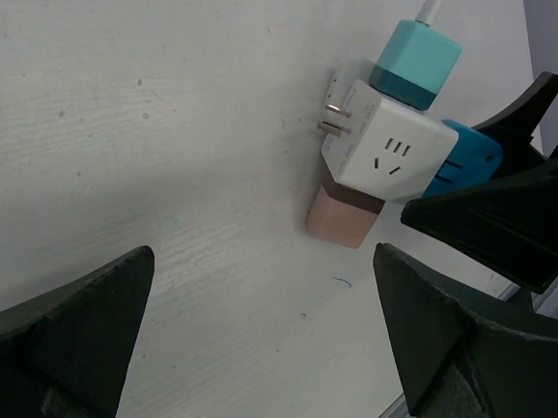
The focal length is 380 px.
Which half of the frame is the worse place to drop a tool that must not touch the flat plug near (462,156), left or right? right
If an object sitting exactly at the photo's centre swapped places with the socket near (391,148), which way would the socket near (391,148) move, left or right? left
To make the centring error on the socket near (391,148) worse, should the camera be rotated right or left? left
